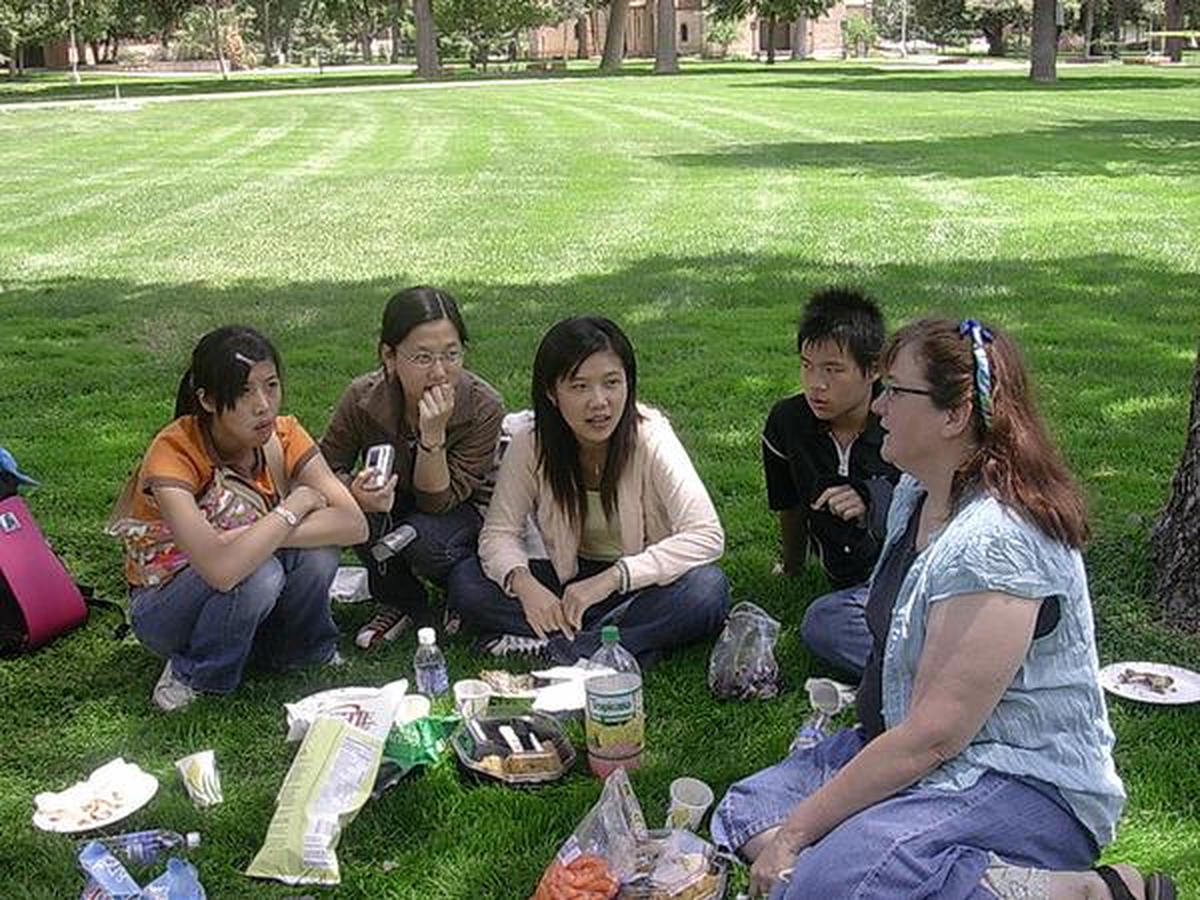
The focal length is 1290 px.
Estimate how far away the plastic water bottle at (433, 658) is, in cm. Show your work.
Edges: (424, 626), (434, 697)
Real span: about 22.1 cm
Span in pixels = sqrt((434 - 424)^2 + (697 - 626)^2) = 72 px
Depth = focal length * real span / span in pixels = 1290 * 22.1 / 72 = 396.0 cm
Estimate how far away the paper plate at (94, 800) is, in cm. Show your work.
Edges: (36, 828), (152, 774)
Real span: about 33.6 cm
Span in pixels = sqrt((152 - 36)^2 + (828 - 774)^2) = 128 px
Depth = focal length * real span / span in pixels = 1290 * 33.6 / 128 = 338.6 cm
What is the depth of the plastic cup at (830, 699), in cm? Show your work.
Edges: (804, 690), (856, 690)
Real span: about 15.1 cm
Span in pixels = 856 - 804 = 52 px
Depth = focal length * real span / span in pixels = 1290 * 15.1 / 52 = 374.6 cm
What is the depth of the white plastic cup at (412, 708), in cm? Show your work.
Edges: (397, 710), (430, 710)
Real span: about 9.6 cm
Span in pixels = 430 - 397 = 33 px
Depth = focal length * real span / span in pixels = 1290 * 9.6 / 33 = 375.3 cm
